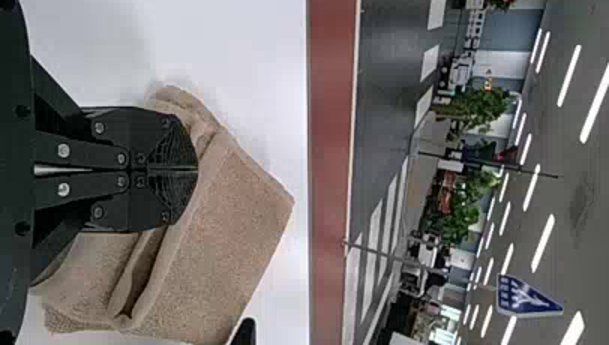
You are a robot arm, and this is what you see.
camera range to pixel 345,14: 264.7 cm
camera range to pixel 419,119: 704.7 cm
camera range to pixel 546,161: 717.5 cm
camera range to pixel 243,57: 34.3 cm
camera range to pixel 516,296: 287.9 cm
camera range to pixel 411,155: 673.5 cm
